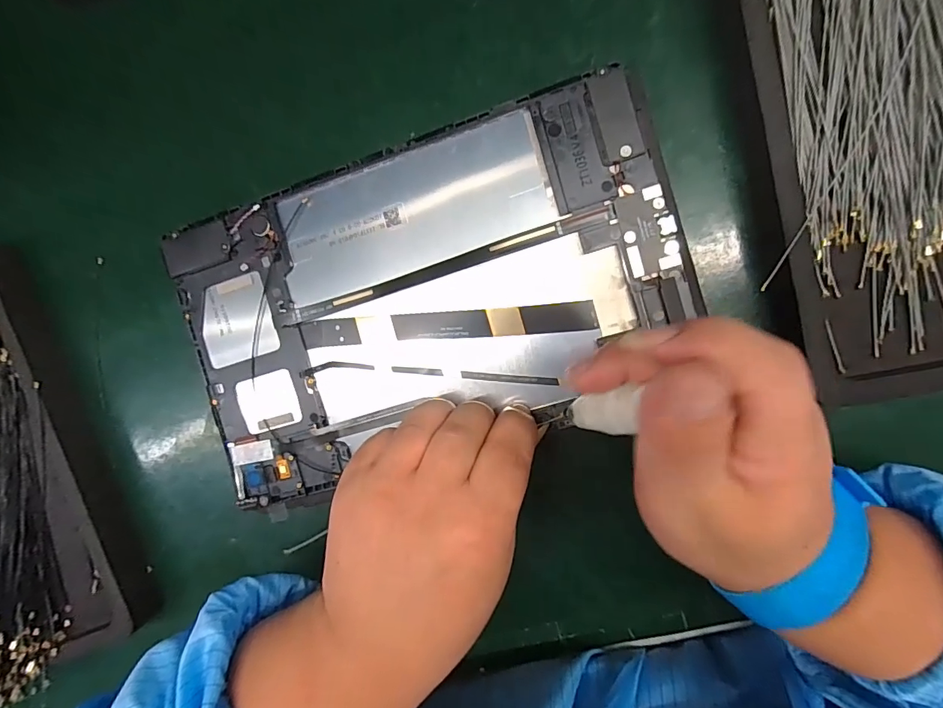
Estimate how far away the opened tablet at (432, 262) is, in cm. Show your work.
Opposite edges: (204, 381), (674, 197)
True size ≈ 23.9 cm
Size in the image = √((674 − 204)² + (381 − 197)²) = 505 px
Focal length ≈ 450 px
Distance = focal length × true size / size in the image = 450 × 23.9 / 505 = 21.3 cm
